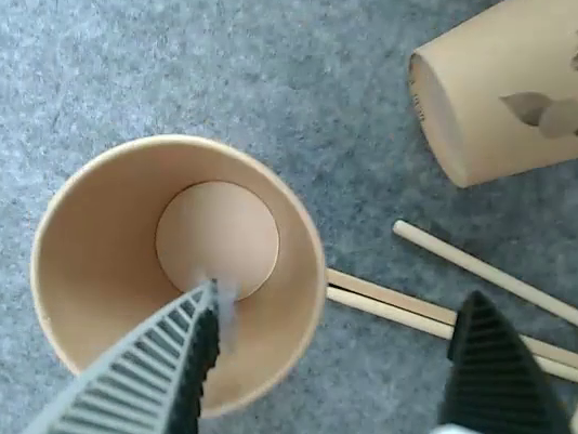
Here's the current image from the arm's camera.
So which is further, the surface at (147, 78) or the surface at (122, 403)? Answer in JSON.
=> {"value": "surface at (147, 78)"}
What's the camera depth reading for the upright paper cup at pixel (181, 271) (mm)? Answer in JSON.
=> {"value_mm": 201}
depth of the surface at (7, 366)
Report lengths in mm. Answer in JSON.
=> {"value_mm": 212}
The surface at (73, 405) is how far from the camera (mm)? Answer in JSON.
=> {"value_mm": 86}
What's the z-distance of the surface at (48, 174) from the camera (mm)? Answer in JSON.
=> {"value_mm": 203}
